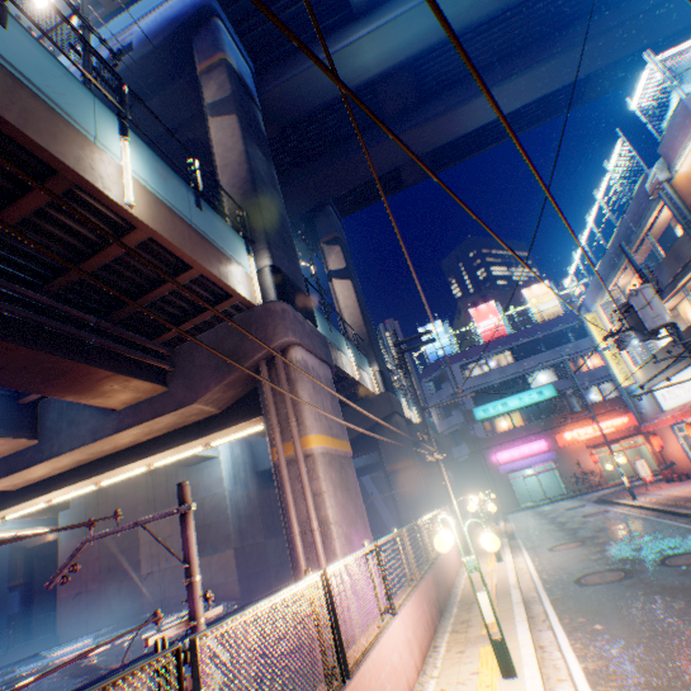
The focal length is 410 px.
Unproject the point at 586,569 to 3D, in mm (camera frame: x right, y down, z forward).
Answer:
(6841, 6385, 11499)

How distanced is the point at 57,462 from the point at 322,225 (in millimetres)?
22931

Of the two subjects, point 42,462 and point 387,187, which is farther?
point 387,187

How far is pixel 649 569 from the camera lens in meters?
9.98

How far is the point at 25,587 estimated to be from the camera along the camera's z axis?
1187 inches

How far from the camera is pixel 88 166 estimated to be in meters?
7.40

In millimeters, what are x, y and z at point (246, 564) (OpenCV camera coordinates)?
(-5297, 11735, 21423)

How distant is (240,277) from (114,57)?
21.5 feet

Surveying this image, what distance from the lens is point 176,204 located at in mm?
9946

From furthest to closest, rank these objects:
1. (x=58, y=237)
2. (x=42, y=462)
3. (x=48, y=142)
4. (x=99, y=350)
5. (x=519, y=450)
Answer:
(x=519, y=450), (x=42, y=462), (x=99, y=350), (x=58, y=237), (x=48, y=142)

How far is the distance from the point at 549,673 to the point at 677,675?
170 centimetres

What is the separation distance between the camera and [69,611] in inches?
907

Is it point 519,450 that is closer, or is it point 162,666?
point 162,666

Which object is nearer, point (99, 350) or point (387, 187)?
point (99, 350)

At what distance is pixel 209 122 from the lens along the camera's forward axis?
16648mm

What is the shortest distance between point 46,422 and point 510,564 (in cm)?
1664

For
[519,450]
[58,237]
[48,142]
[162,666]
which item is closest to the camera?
[162,666]

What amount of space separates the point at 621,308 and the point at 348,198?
2241 centimetres

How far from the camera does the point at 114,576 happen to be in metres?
22.7

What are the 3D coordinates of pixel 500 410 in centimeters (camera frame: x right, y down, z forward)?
(1510, 634, 3973)

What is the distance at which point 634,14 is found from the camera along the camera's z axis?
23558 millimetres

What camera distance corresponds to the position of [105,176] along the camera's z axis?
7784mm

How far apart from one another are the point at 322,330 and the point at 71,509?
20.7m
